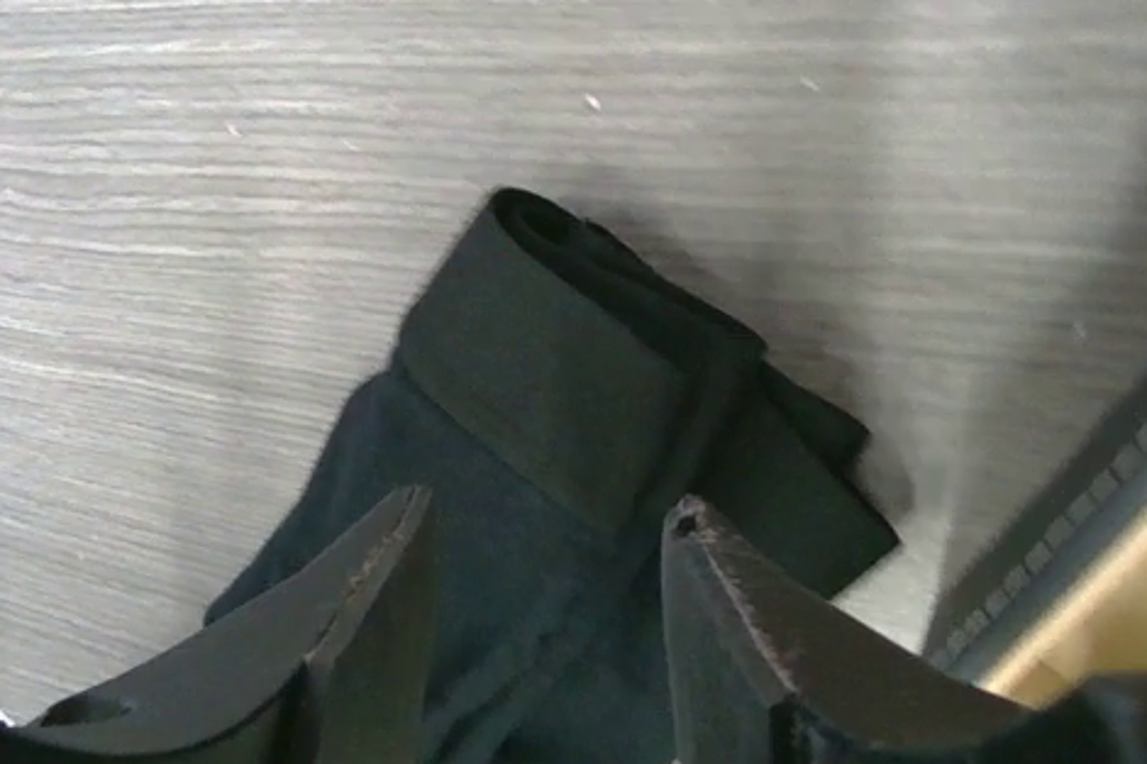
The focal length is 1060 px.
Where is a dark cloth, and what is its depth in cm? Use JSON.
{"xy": [579, 399], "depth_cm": 19.1}
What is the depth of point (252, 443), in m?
0.274
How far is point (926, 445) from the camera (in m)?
0.201
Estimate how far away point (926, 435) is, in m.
0.200
